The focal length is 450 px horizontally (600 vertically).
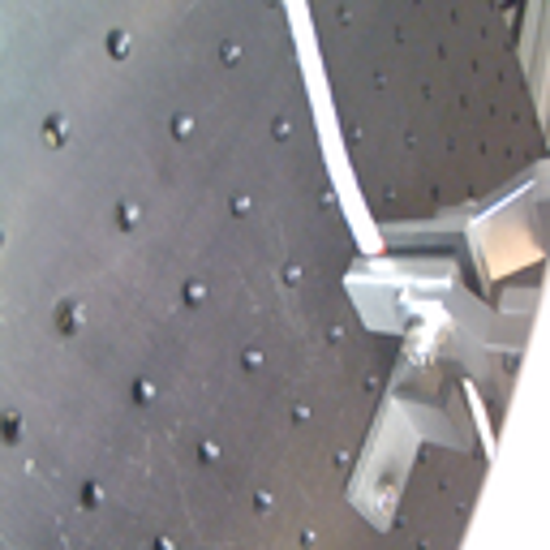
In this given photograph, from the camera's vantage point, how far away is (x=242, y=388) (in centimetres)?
13.3

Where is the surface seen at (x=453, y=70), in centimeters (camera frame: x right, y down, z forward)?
(9.2, -7.7, 20.7)

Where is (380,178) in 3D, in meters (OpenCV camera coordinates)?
(0.042, -0.028, 0.170)

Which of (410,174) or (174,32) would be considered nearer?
(174,32)

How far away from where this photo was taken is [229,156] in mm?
130

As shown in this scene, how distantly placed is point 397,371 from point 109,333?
115mm

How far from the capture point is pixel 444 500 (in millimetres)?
203

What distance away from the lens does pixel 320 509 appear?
0.152m

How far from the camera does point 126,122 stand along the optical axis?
0.111m

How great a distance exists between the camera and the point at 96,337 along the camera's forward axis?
0.107m

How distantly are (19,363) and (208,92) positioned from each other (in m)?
0.075

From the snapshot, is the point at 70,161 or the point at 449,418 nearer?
the point at 70,161

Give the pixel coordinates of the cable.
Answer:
(333, 135)

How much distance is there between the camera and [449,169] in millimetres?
202

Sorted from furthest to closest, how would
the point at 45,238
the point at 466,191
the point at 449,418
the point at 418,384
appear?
the point at 466,191 > the point at 418,384 > the point at 449,418 > the point at 45,238

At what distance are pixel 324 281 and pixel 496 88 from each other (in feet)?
0.546

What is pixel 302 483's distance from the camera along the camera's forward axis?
5.79 inches

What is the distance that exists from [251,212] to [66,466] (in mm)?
75
